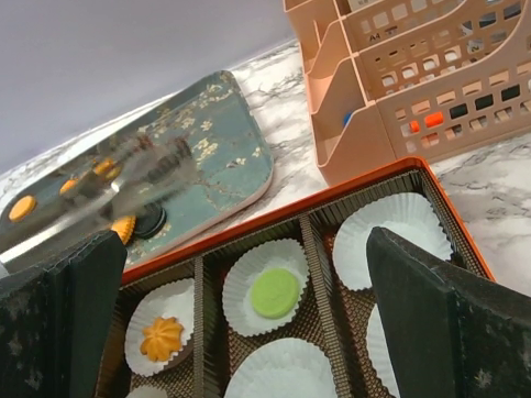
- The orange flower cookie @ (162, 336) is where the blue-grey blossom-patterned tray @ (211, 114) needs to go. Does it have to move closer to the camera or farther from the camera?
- closer
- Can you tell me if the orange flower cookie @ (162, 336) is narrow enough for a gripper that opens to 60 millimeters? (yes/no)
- yes
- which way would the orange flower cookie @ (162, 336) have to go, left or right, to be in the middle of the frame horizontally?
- right
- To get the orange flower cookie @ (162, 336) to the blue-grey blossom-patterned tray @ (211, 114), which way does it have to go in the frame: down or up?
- up
